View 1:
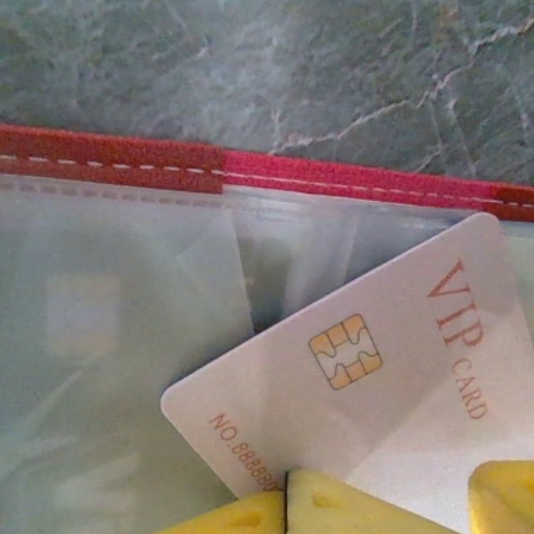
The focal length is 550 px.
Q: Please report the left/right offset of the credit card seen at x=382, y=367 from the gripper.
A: 1.5 centimeters right
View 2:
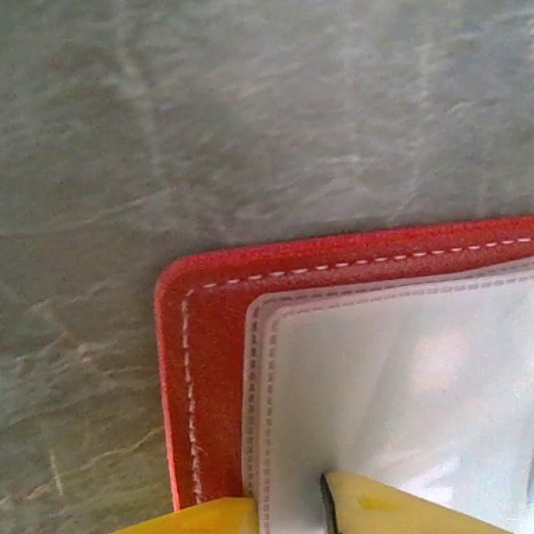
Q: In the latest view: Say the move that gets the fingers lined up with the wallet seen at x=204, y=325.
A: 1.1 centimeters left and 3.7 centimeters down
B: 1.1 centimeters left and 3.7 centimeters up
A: B
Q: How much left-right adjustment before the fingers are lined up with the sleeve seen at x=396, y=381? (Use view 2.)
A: 1.7 centimeters right
